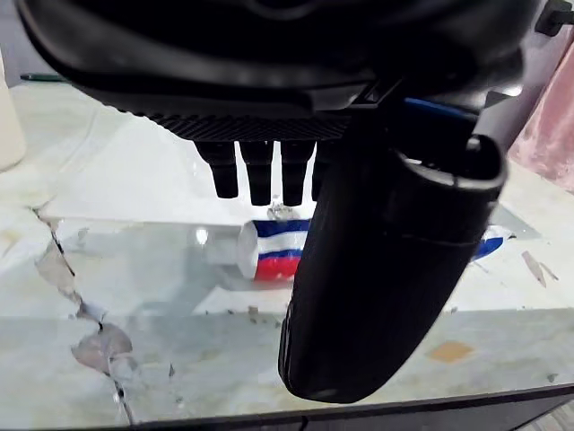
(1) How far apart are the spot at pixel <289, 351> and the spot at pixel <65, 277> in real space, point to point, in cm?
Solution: ~15.7 cm
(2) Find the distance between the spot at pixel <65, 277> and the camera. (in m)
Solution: 0.157 m, roughly.
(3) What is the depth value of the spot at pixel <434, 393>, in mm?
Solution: Roughly 267 mm.
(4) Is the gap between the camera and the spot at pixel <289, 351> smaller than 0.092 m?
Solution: yes
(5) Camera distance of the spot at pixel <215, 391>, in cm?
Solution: The spot at pixel <215, 391> sits about 20.5 cm away.
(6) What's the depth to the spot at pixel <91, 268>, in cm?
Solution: It's roughly 16.4 cm from the lens.
